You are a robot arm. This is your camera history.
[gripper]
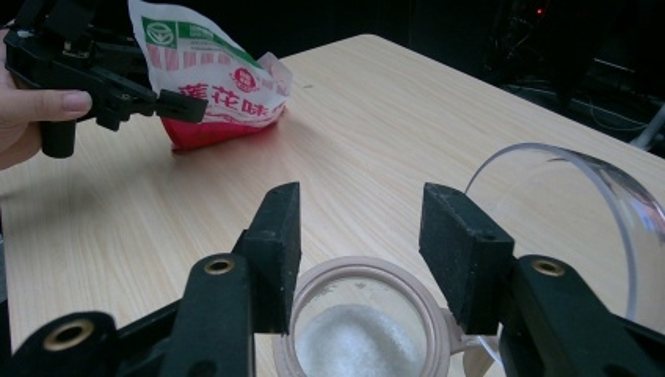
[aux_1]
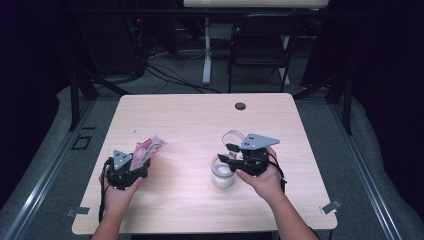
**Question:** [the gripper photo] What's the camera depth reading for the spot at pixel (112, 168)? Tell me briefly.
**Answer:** The camera is 38 cm from the spot at pixel (112, 168).

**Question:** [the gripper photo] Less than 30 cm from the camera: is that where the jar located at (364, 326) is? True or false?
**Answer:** true

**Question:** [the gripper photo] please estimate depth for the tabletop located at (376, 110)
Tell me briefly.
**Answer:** The tabletop located at (376, 110) sits about 46 cm away.

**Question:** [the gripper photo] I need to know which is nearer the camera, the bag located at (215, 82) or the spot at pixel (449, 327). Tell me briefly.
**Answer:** I'd say the spot at pixel (449, 327).

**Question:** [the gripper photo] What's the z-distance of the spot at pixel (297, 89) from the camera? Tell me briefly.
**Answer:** Its depth is about 50 cm.

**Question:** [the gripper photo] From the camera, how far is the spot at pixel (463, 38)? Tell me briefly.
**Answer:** I'd say 148 cm.

